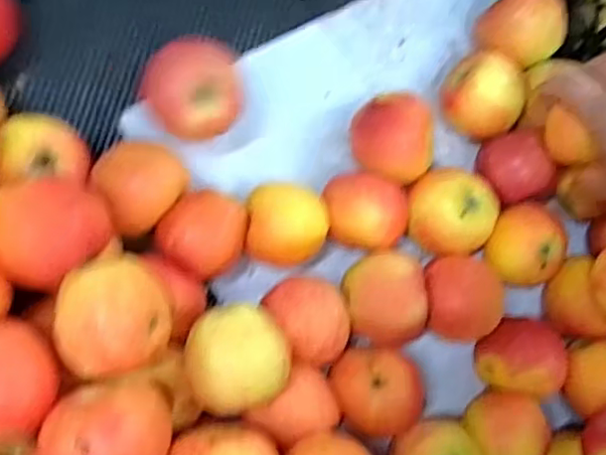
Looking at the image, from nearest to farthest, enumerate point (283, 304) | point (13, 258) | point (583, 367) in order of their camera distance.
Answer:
point (13, 258) < point (283, 304) < point (583, 367)

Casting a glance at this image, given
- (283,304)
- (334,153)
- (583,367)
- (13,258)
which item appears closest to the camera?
(13,258)

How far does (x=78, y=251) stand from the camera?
38.2cm

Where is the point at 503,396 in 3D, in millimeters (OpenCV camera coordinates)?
(148, 125, 472)

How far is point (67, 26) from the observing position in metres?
0.503

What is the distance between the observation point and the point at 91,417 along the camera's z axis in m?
0.343

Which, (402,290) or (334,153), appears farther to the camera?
(334,153)

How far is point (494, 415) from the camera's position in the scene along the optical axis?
0.473 m

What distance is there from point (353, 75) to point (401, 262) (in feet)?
0.580

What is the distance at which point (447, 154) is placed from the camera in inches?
21.97

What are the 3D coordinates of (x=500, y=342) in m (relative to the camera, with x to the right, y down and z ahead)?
(0.150, 0.087, 0.487)

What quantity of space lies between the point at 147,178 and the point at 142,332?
0.118 meters

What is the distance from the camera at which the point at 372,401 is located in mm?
448

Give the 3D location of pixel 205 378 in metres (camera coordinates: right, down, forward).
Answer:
(-0.060, 0.093, 0.393)

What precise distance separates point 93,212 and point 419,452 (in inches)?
10.90

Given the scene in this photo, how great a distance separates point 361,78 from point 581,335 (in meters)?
0.275

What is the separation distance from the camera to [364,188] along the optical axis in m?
0.472

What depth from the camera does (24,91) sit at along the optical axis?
0.489 metres

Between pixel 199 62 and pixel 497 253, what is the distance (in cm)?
27.2

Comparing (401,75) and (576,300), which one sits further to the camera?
(401,75)

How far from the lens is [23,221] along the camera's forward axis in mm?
372

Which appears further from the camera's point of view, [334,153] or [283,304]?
[334,153]

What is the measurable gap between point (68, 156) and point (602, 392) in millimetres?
429
